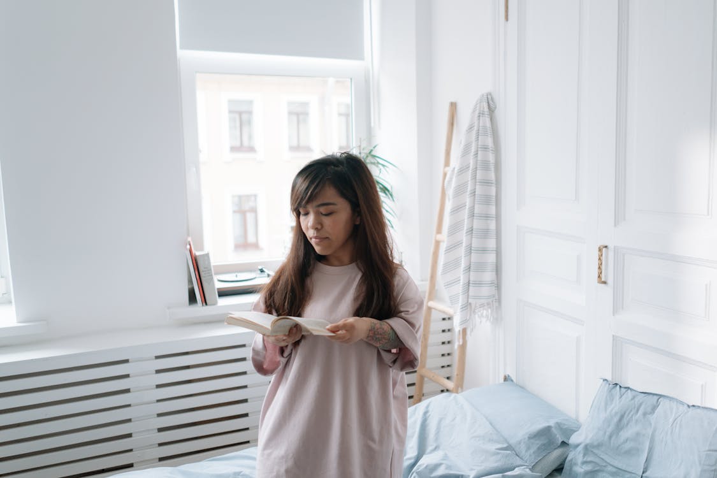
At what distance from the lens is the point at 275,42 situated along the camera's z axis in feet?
9.09

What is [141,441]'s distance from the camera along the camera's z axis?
87.5 inches

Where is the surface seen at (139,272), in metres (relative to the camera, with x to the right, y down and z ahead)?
(-0.95, 0.14, 2.41)

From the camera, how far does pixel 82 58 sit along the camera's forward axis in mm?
2258

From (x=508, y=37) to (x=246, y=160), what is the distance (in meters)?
1.44

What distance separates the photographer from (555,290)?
1.96 m

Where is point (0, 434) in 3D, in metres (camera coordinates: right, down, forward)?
(-1.30, 0.71, 2.03)

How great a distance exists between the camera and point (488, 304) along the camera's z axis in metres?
2.23

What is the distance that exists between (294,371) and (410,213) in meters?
1.77

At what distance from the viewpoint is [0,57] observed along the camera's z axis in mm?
2152

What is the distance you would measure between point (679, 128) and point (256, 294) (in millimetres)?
1933

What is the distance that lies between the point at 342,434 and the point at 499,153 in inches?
57.2

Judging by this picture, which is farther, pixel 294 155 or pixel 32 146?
pixel 294 155

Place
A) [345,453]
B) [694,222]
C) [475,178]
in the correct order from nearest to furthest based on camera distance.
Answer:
[345,453] < [694,222] < [475,178]

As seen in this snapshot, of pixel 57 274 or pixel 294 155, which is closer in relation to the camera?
pixel 57 274

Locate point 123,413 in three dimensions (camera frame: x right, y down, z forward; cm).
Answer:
(-92, 68, 219)

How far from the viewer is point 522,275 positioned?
83.9 inches

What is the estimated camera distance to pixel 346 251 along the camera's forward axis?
1215mm

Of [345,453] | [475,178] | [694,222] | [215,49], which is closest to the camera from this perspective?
[345,453]

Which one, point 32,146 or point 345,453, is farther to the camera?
point 32,146

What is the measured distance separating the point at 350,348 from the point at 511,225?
1.22 m

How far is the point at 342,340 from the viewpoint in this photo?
1.04 m

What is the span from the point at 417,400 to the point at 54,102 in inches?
78.9
